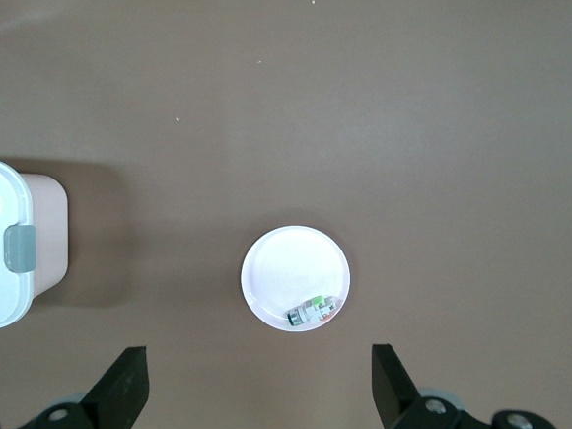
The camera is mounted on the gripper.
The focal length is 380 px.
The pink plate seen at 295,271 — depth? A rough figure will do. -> About 0.66 meters.
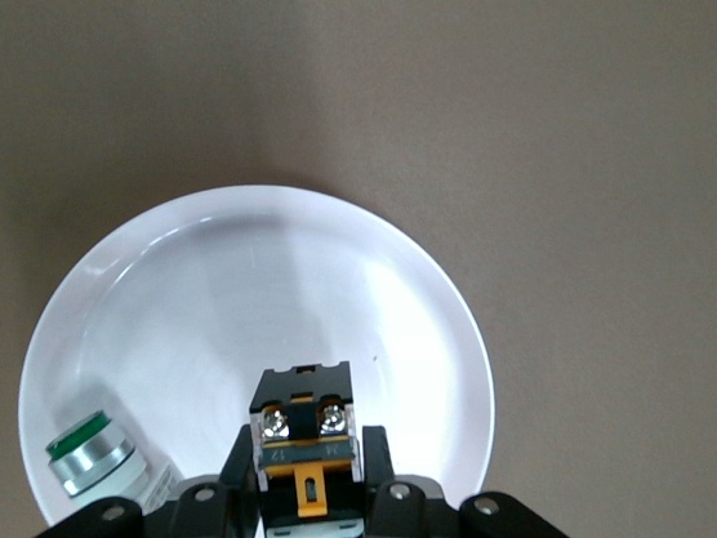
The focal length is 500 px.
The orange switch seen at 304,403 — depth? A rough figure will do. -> About 0.13 meters.
